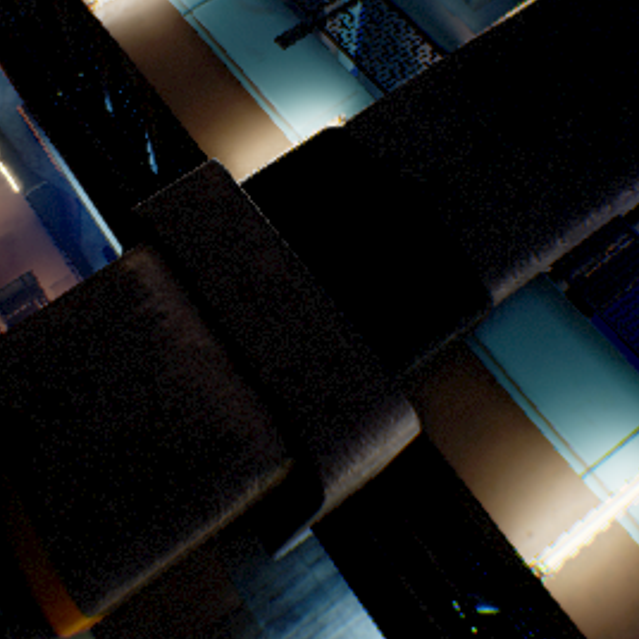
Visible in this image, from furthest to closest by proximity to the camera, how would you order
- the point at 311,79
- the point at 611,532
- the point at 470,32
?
1. the point at 470,32
2. the point at 311,79
3. the point at 611,532

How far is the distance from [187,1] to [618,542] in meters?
9.36

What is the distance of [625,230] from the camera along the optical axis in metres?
10.4

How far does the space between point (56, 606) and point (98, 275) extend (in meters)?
3.68

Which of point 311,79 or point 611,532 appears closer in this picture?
point 611,532

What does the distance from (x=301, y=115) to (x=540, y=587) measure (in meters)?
6.57

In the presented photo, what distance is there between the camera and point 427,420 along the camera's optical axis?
9813mm

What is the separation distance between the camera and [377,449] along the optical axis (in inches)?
359

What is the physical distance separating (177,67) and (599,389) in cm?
724

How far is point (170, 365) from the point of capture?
29.8ft

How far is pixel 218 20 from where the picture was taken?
1135cm

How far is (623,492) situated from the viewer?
9.65 m

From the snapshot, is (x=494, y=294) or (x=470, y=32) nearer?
(x=494, y=294)

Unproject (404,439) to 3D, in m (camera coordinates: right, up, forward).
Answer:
(0.90, -1.27, 9.38)

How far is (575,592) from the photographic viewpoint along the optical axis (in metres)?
9.39

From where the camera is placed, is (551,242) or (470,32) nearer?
(551,242)

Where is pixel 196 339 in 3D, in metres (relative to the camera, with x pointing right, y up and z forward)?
(-1.50, -0.18, 9.18)

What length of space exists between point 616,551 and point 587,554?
12.3 inches

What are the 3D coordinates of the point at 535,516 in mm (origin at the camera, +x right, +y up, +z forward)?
(2343, -2082, 9584)

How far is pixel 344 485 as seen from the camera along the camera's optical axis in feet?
30.1

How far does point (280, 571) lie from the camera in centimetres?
1772

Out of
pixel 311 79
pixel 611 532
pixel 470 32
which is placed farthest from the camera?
pixel 470 32

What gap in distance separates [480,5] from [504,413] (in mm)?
23906
